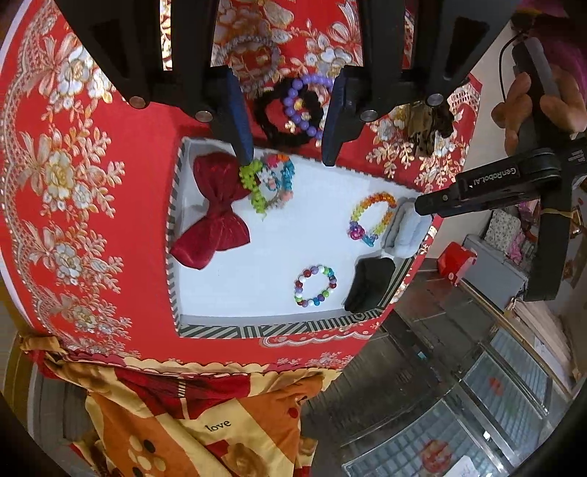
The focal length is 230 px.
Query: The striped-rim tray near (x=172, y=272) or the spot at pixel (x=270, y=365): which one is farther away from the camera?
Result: The more distant is the spot at pixel (x=270, y=365).
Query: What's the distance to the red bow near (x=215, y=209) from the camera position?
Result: About 19.1 centimeters.
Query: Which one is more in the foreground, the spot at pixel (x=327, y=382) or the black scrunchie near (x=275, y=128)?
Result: That would be the black scrunchie near (x=275, y=128).
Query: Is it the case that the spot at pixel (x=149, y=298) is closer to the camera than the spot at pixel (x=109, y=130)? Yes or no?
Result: no
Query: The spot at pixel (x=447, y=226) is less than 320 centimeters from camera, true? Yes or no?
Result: yes
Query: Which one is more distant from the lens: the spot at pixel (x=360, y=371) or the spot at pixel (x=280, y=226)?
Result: I think the spot at pixel (x=360, y=371).
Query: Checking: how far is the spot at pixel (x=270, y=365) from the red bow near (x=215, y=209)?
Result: Estimated: 35.4 centimeters.
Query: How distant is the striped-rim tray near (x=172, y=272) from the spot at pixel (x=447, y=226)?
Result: Straight line: 234.2 centimeters.
